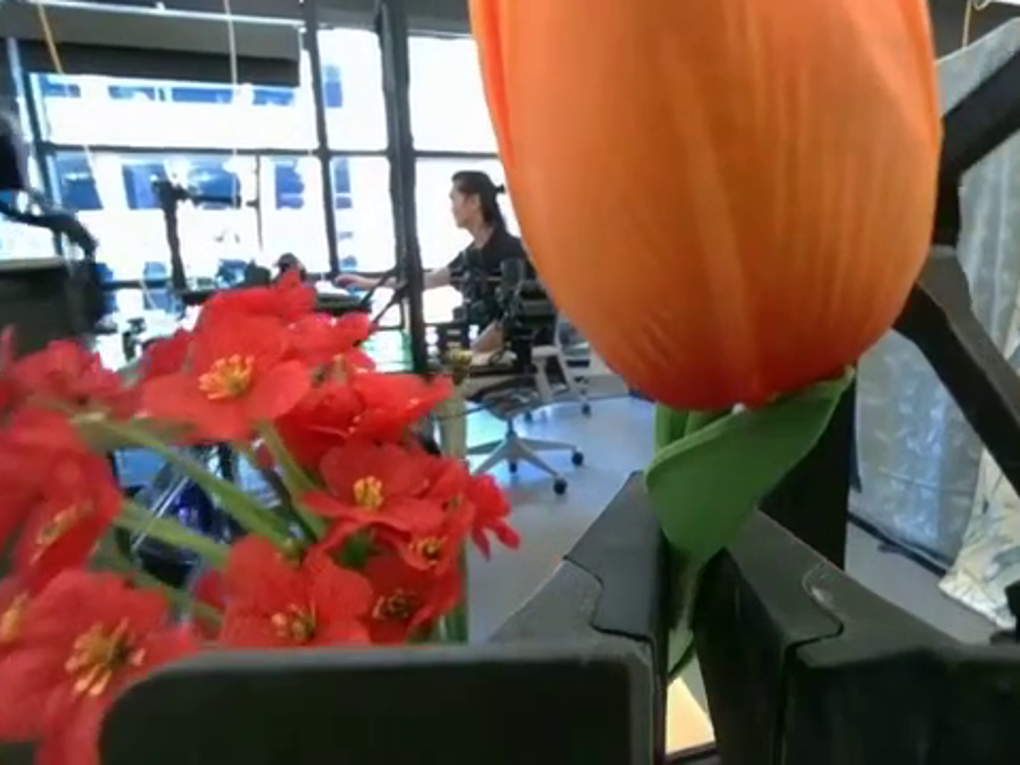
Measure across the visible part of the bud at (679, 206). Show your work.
Real size ≈ 4.4 cm
Opposite edges: (513, 206), (933, 206)
Apparent size = 933 - 513 = 420 px
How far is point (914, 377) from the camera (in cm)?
249.4
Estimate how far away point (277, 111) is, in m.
3.355
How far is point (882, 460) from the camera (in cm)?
265.9
